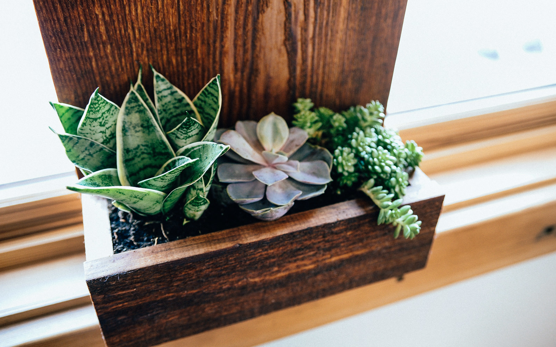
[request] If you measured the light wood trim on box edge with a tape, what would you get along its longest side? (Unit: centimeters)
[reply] 25.4 cm
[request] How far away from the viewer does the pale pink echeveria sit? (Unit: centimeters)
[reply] 38.9 cm
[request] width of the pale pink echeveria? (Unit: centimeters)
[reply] 9.1 cm
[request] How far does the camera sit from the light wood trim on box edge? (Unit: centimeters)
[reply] 36.2 cm
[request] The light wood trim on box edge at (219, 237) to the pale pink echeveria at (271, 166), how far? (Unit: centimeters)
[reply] 6.8 cm
